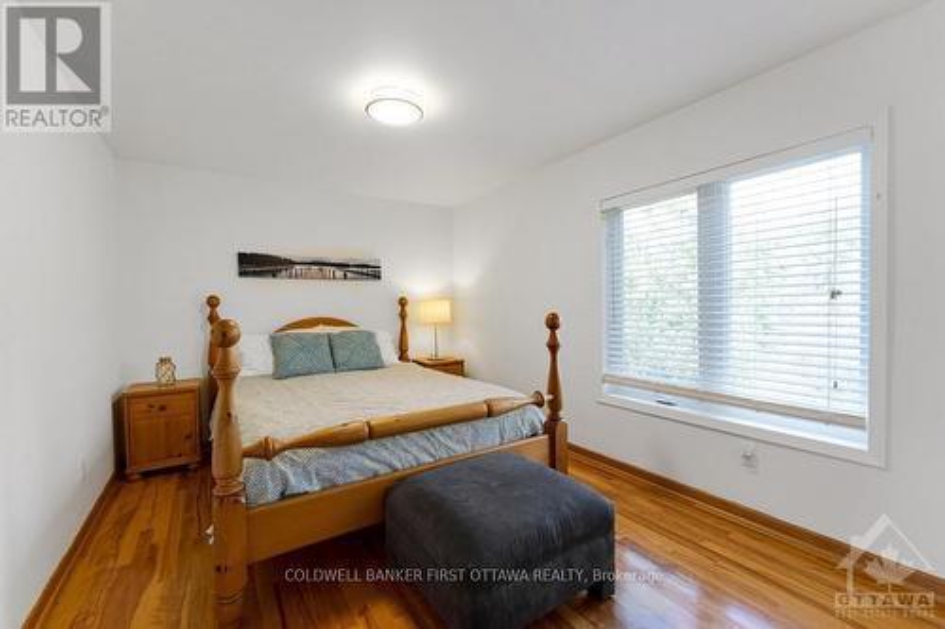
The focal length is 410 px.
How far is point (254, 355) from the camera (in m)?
3.347
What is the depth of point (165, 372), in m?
3.137
